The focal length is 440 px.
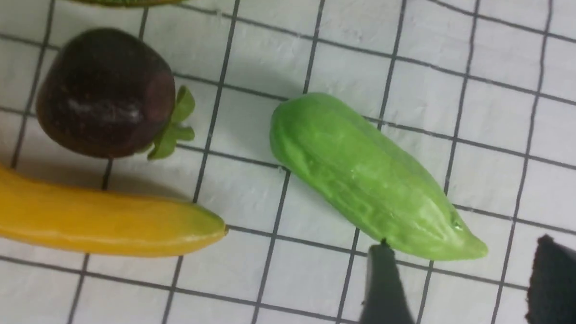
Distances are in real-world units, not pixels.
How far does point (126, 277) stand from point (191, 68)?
4.79 inches

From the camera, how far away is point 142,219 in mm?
213

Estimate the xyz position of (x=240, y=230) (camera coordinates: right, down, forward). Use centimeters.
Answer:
(-2.7, 3.9, 24.9)

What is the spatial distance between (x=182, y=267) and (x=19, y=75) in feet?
0.449

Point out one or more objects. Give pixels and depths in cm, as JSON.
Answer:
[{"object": "bumpy light-green gourd", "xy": [367, 176], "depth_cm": 21.2}]

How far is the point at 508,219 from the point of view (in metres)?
0.269

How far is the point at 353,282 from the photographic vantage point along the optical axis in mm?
255

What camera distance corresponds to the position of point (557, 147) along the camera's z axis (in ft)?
0.903

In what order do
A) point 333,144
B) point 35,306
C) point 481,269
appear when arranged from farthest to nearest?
point 481,269, point 35,306, point 333,144

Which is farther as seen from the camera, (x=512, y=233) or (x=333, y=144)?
(x=512, y=233)

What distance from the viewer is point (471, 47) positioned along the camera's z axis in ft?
0.896

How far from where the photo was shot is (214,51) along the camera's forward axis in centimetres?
25.4

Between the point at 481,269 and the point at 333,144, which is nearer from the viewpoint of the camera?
the point at 333,144

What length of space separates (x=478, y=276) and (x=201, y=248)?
0.167 metres

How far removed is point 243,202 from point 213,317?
66mm

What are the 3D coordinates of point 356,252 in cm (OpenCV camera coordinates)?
(4.0, 5.3, 25.6)

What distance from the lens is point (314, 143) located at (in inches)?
8.33

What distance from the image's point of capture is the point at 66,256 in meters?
0.237
